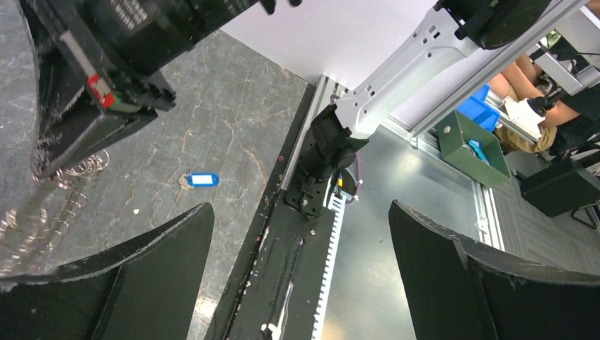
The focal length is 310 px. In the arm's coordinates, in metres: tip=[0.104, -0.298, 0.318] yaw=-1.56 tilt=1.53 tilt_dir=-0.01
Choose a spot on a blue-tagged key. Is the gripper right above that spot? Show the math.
Blue-tagged key: at (199, 178)
Where the gripper would land: (193, 322)
Error right in the image ≈ -0.032 m
Error up in the image ≈ 0.198 m
Image right, in the arm's axes = (cos(yaw), sin(yaw)) = (cos(-1.56), sin(-1.56)) = (0.011, -1.000)
Image up, in the arm's axes = (-sin(yaw), cos(yaw)) = (1.000, 0.011)
Move = error right × image right + error up × image up = -0.032 × (0.011, -1.000) + 0.198 × (1.000, 0.011) = (0.198, 0.034) m
New position = tip + move = (0.104, -0.298) + (0.198, 0.034) = (0.302, -0.264) m
Length of the move = √(0.198² + 0.034²) = 0.201 m
Lined up (within 0.02 m)? 0.201 ≥ 0.02, so no
